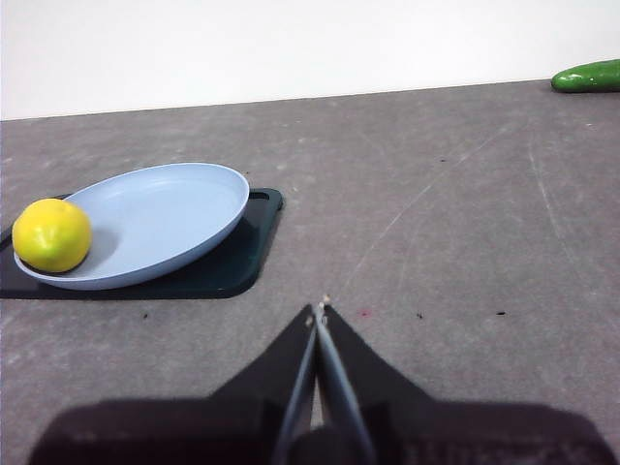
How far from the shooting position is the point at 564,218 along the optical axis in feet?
1.237

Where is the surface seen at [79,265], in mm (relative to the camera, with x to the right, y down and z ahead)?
(-198, 29, 366)

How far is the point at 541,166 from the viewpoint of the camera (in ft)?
1.514

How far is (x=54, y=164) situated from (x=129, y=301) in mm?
362

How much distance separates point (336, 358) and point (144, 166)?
533mm

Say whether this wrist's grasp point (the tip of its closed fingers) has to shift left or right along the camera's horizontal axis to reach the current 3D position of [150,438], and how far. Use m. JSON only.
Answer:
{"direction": "left", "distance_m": 0.021}

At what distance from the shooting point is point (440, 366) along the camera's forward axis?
0.261 metres

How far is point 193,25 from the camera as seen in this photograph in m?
0.704

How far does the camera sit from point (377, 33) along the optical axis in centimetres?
69.4

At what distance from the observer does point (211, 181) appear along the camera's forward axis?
44.9cm

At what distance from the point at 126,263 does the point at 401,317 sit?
8.98 inches

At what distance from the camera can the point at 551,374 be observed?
0.249 m

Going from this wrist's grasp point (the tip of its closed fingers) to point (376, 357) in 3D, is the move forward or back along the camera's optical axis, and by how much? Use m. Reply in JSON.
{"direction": "back", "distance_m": 0.027}

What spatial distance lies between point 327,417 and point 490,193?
36.3 centimetres

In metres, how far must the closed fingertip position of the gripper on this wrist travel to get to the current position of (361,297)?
0.198

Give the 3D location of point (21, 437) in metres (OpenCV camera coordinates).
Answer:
(-0.168, 0.117, 0.247)

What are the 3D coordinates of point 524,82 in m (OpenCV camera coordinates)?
(0.334, -0.240, 0.710)

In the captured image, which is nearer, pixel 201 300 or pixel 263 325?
pixel 263 325

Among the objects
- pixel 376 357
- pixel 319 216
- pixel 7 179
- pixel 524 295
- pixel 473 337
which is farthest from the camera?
pixel 7 179

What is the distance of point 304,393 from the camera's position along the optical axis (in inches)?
3.89

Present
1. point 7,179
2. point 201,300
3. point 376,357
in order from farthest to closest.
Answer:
point 7,179
point 201,300
point 376,357

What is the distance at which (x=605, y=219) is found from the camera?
0.370 meters

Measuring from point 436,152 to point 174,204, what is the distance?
11.85 inches

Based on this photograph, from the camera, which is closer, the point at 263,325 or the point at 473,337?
the point at 473,337

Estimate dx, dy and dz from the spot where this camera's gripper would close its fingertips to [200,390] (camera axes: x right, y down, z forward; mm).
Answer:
(-71, 66, 140)

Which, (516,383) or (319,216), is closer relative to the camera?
(516,383)

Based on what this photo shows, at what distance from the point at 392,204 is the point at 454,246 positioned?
0.086 meters
